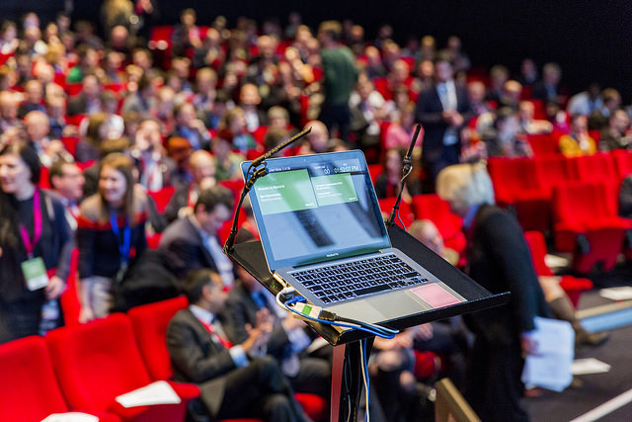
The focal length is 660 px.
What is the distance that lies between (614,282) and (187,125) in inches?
135

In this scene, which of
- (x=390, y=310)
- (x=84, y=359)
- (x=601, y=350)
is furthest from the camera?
(x=601, y=350)

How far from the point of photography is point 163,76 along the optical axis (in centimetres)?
748

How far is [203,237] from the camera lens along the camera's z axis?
3143 millimetres

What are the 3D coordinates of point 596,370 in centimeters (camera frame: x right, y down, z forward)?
(142, 80, 331)

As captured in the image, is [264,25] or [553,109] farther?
[264,25]

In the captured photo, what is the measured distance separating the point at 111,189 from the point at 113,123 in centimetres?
246

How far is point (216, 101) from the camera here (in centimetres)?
647

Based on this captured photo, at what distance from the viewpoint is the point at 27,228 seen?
8.87 ft

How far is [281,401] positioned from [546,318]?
0.98m

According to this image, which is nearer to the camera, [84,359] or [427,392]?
[84,359]

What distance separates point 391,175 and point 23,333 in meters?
2.70

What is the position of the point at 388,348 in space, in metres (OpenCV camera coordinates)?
(0.30, 0.57, 2.73)

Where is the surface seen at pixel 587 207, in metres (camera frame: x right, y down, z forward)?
(2.06, -0.03, 4.98)

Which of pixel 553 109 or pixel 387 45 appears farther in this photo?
pixel 387 45

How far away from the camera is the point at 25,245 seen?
270cm

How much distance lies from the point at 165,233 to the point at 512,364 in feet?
5.68

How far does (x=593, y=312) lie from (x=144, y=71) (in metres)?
5.51

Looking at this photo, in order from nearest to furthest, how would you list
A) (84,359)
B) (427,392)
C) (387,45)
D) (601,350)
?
1. (84,359)
2. (427,392)
3. (601,350)
4. (387,45)

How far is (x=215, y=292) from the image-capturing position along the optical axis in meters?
2.59

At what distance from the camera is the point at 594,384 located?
3154 mm

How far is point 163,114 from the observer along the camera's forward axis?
5898mm

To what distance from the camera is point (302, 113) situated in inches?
269
